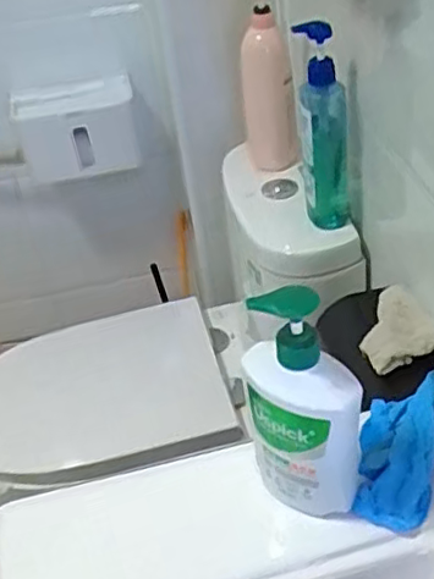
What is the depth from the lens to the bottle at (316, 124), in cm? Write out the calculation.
Edges: (314, 20), (332, 229)
True size across the view ≈ 28.5 cm
Size in pixels = √((332 − 314)² + (229 − 20)²) = 210 px
Focal length ≈ 720 px
Distance = focal length × true size / size in pixels = 720 × 28.5 / 210 = 97.7 cm
